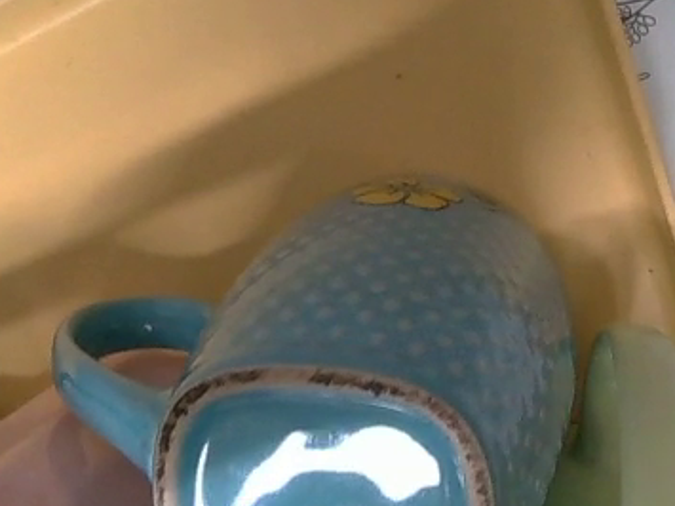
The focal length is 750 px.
Question: Is pixel (221, 354) nearer to the point the photo was taken from than the tray at (139, 101)?
Answer: Yes

Question: Can you see whether pixel (4, 269) or pixel (343, 347) is farther from the camera?
Answer: Pixel (4, 269)

Question: Relative to the camera, is pixel (200, 92) farther off than pixel (236, 320)?
Answer: Yes

Question: Estimate the camera's range to pixel (231, 61). Use inches. Roughly is fine.
Answer: 8 inches

Question: From where this photo was taken, how far away is pixel (400, 172) in inches? Roughly is fine.
Answer: 8 inches

